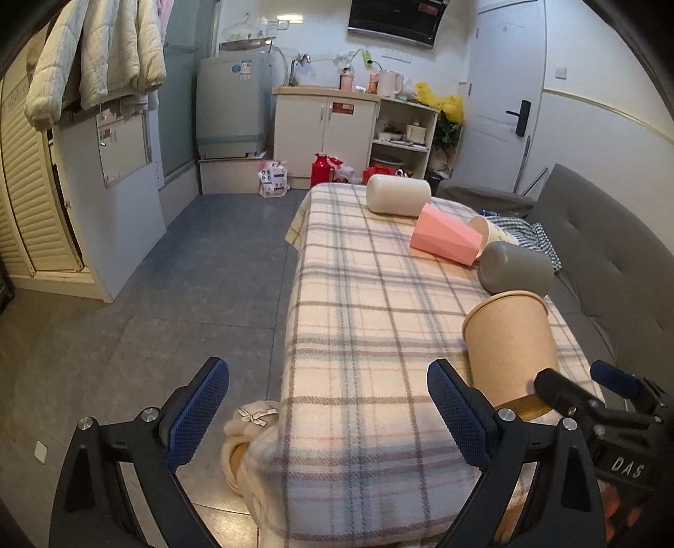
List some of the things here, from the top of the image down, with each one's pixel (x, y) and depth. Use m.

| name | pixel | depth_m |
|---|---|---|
| washing machine | [234, 89] | 1.248 |
| yellow plastic bag | [452, 105] | 1.487 |
| red thermos | [322, 171] | 1.474 |
| white cylindrical container | [386, 194] | 0.395 |
| pink box | [436, 232] | 0.320 |
| white paper cup | [490, 233] | 0.309 |
| checkered cloth | [533, 237] | 0.846 |
| gray cylindrical container | [504, 267] | 0.263 |
| brown paper bucket | [508, 336] | 0.154 |
| checkered cloth | [359, 452] | 0.149 |

